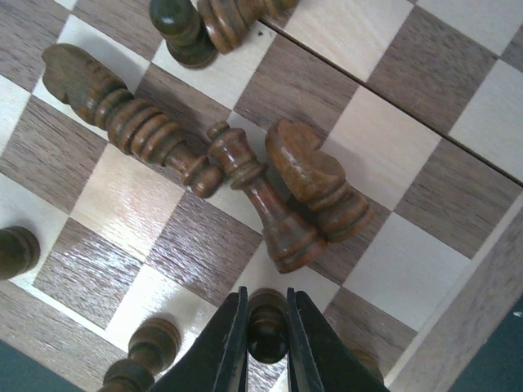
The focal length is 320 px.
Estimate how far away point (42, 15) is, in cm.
10.3
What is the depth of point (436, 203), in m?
0.102
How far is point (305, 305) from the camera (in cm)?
7.8
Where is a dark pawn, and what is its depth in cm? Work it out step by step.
Location: (19, 242)
Opposite edges: (20, 227), (20, 273)
Size in pixels = 273 - 227 = 46 px
True size ~ 1.6 cm
Distance from the camera = focal length * true size / size in pixels = 320 * 1.6 / 46 = 11.1 cm
